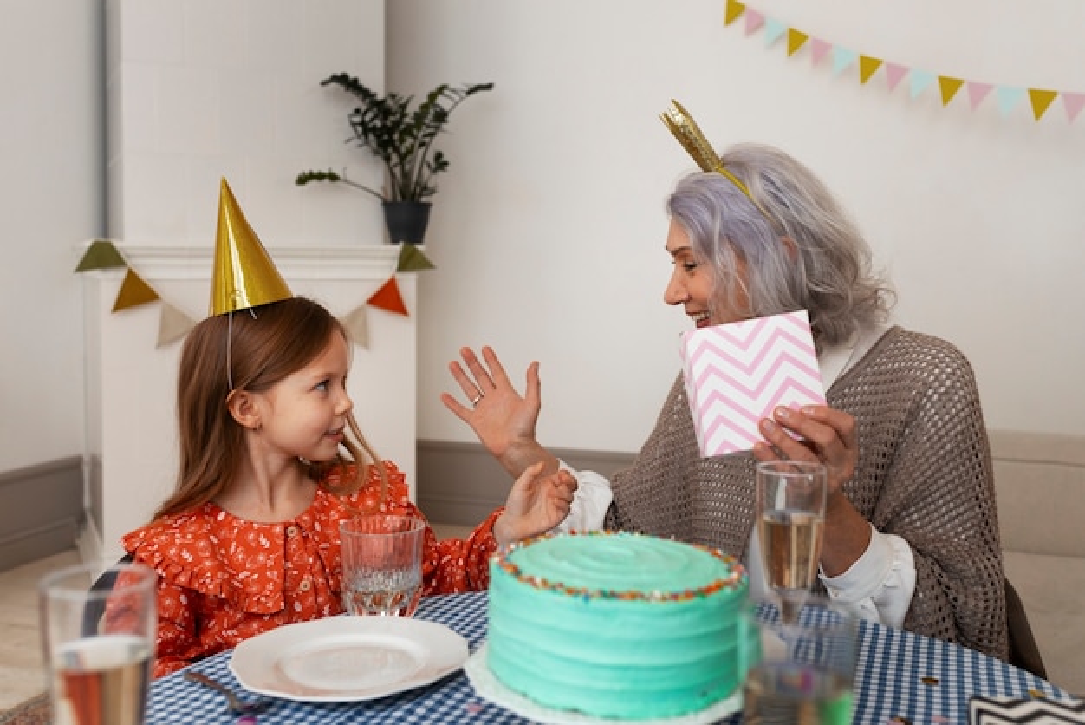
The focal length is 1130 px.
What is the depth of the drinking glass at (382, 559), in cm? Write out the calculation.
Edge pixels: (382, 513), (382, 616)
Real span ≈ 11.3 cm
Apparent span = 616 − 513 = 103 px
Depth = focal length × real span ÷ apparent span = 1130 × 11.3 ÷ 103 = 124.0 cm
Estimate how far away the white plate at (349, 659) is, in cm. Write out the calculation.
Edge pixels: (230, 657), (469, 657)
Real span ≈ 24.2 cm
Apparent span = 469 − 230 = 239 px
Depth = focal length × real span ÷ apparent span = 1130 × 24.2 ÷ 239 = 114.4 cm
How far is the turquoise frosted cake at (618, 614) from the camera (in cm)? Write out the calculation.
Edge pixels: (488, 624), (748, 624)
Real span ≈ 21.8 cm
Apparent span = 748 − 488 = 260 px
Depth = focal length × real span ÷ apparent span = 1130 × 21.8 ÷ 260 = 94.7 cm
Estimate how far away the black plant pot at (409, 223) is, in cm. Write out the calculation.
Edge pixels: (381, 205), (432, 205)
Real span ≈ 17.9 cm
Apparent span = 432 − 381 = 51 px
Depth = focal length × real span ÷ apparent span = 1130 × 17.9 ÷ 51 = 396.6 cm
